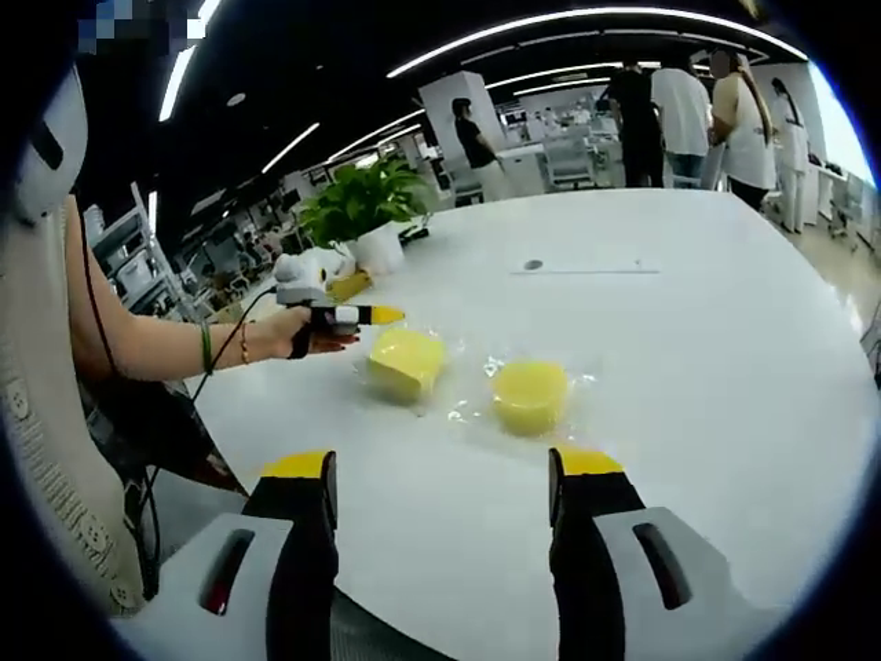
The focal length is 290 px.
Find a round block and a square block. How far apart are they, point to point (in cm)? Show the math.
Round block: at (527, 395), depth ≈ 27.5 cm
Square block: at (405, 365), depth ≈ 36.0 cm
Offset across the image ≈ 13.3 cm
Depth offset = 36.0 - 27.5 = 8.5 cm
Distance = √(offset across the image² + depth offset²) = √(13.3² + 8.5²) = 15.8 cm
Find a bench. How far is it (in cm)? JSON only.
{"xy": [690, 346], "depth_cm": 26.7}
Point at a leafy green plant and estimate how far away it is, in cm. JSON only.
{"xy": [362, 203], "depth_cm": 68.6}
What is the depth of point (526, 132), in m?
4.58
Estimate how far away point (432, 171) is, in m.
4.90
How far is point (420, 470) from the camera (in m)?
0.29
